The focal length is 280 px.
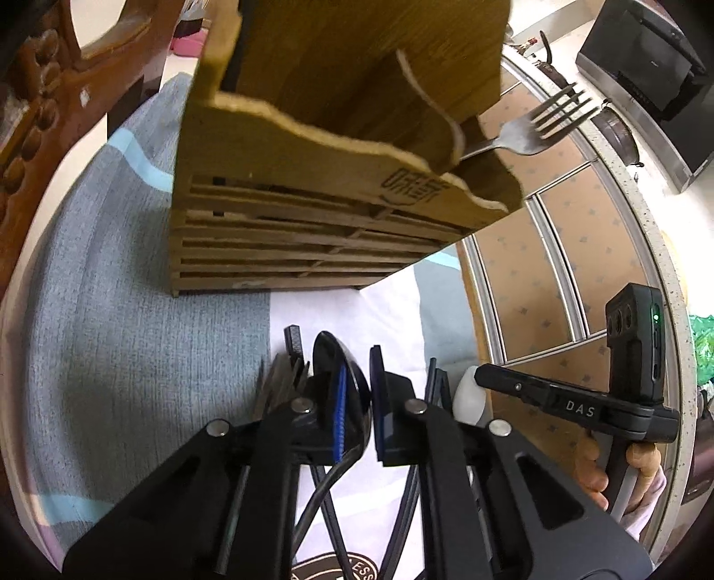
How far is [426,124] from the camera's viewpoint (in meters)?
0.07

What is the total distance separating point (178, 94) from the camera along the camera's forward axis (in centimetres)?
14.0

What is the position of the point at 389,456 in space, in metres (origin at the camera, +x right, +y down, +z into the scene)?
(0.009, 0.047, 0.064)

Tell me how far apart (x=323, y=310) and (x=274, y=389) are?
62 mm

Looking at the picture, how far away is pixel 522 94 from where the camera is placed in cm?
61.0

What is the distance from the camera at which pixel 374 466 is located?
14.9 centimetres

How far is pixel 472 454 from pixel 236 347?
128mm

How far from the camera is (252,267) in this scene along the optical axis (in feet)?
0.39

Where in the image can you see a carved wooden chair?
[40, 112]

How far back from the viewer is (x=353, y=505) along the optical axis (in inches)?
5.11

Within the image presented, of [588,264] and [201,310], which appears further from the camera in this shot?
[588,264]

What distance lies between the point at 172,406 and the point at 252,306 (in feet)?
0.25

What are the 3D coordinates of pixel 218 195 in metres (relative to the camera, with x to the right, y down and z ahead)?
(-0.037, -0.023, 0.064)

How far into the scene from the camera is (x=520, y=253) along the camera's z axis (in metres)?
0.62

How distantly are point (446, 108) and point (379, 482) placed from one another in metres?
0.23

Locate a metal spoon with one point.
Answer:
[360,394]

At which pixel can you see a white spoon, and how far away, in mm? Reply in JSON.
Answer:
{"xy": [468, 397], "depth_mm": 198}

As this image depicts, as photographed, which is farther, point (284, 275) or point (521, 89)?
point (521, 89)

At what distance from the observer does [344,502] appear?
12.9cm

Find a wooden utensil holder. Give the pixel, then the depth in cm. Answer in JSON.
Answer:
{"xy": [313, 179], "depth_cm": 6.6}

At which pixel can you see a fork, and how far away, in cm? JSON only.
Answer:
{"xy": [531, 130], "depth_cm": 10.6}

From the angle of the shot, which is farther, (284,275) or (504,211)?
(284,275)
